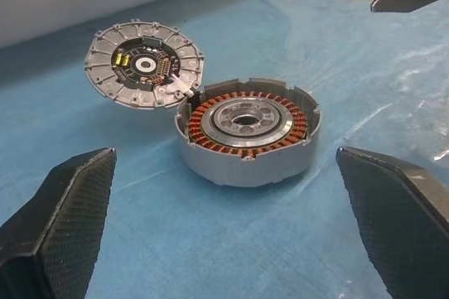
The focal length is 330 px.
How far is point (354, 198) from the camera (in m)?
0.092
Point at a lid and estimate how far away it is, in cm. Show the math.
Pixel: (142, 64)
Edge pixels: (86, 57), (201, 72)
Span in the image = sqrt((201 - 86)^2 + (72 - 57)^2) = 116 px
Actual span ≈ 8.8 cm
Distance from the camera = focal length * actual span / span in the image = 330 * 8.8 / 116 = 25.0 cm
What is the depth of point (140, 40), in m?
0.266
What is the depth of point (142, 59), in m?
0.255
